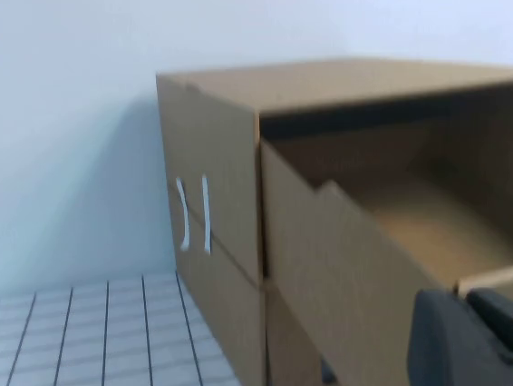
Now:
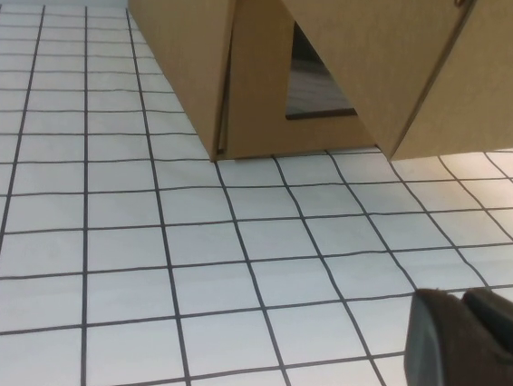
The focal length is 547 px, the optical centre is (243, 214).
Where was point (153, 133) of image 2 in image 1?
out of view
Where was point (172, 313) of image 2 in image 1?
out of view
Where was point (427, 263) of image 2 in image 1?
out of view
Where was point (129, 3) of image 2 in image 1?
[177, 267]
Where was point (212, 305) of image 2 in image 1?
out of view
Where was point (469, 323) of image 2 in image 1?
on the gripper
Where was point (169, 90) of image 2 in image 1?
[219, 354]
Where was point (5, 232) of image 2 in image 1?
out of view
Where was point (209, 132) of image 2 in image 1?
out of view
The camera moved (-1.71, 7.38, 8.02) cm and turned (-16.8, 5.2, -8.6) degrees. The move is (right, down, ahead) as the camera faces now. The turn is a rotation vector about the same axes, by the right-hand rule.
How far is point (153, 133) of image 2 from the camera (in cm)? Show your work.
Same point in image 1: out of view, so can't triangulate
Depth by eye ≈ 41.2 cm
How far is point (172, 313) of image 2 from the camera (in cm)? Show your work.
Same point in image 1: out of view, so can't triangulate
Depth by eye ≈ 28.0 cm
